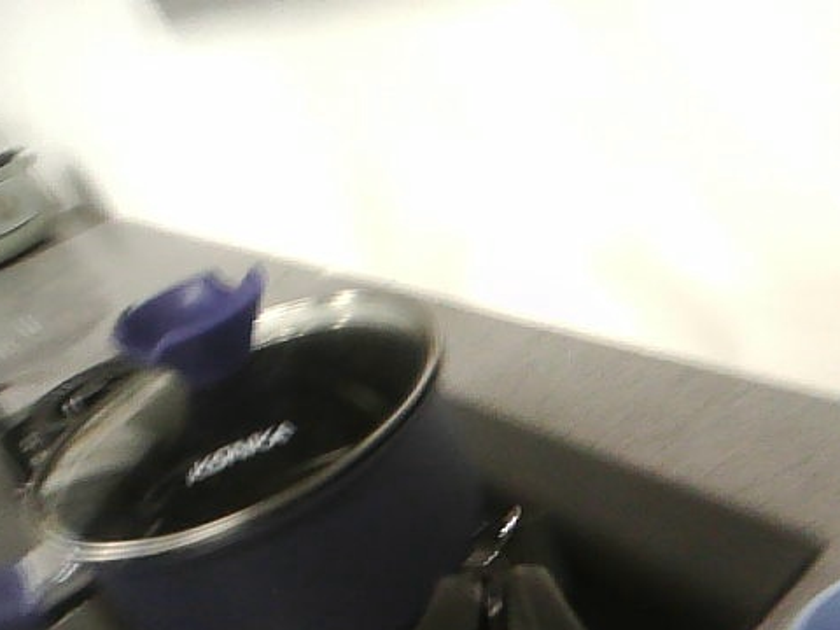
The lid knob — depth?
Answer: 317 mm.
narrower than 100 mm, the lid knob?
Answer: Yes.
